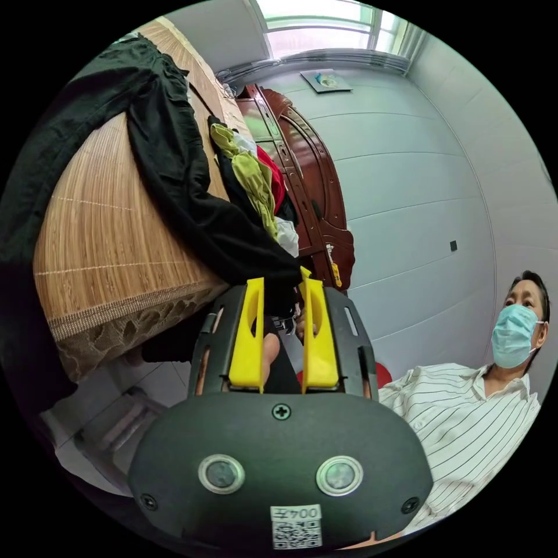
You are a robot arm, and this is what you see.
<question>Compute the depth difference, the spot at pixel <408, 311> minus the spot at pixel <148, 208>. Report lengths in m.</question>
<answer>1.30 m</answer>
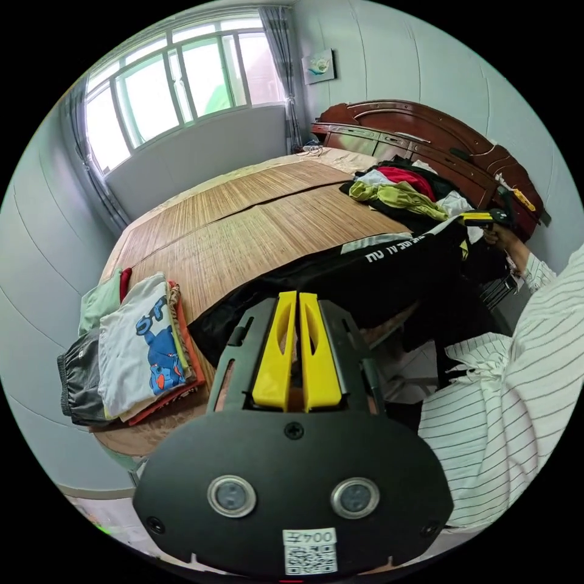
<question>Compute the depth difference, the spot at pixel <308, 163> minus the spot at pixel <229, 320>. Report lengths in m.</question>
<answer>0.83 m</answer>
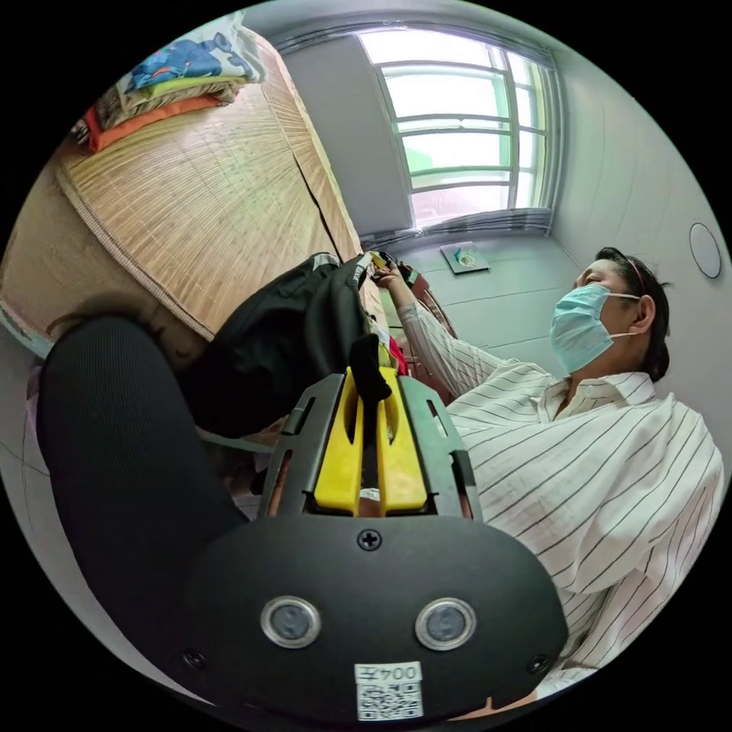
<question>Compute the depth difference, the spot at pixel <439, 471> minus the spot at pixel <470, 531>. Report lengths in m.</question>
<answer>0.02 m</answer>
